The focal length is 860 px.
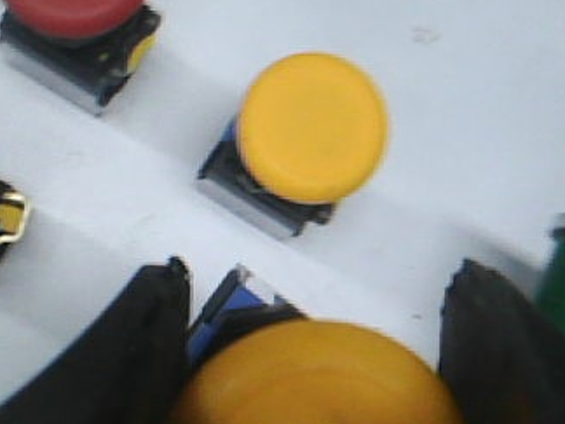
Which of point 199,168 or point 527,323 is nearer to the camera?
point 527,323

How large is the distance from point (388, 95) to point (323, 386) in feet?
0.674

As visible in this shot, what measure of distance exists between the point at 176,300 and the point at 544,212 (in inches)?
8.80

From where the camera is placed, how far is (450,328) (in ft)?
0.367

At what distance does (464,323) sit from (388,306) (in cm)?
18.2

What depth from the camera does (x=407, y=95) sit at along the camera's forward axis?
296 mm

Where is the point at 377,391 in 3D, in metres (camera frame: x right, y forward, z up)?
(0.011, 0.102, -0.021)

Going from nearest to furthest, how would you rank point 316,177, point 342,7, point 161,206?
point 316,177, point 161,206, point 342,7

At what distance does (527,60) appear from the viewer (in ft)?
1.009

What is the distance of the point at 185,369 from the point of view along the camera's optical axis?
10.7 centimetres

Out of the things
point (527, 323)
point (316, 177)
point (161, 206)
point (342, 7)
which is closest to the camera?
point (527, 323)

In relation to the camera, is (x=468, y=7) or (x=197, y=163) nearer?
(x=197, y=163)

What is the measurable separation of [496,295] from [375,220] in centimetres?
18.4

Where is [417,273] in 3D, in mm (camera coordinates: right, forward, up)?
(45, 288, -20)

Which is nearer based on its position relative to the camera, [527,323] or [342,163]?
[527,323]

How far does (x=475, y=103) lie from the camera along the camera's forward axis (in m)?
0.301

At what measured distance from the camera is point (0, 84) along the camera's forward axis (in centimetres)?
26.9

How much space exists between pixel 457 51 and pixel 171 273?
0.704 feet

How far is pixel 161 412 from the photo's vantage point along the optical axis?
0.097 meters

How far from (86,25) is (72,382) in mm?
136

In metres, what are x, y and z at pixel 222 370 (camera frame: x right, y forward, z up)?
(-0.007, 0.106, -0.019)

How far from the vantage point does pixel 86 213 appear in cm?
26.9

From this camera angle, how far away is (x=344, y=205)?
0.286 m
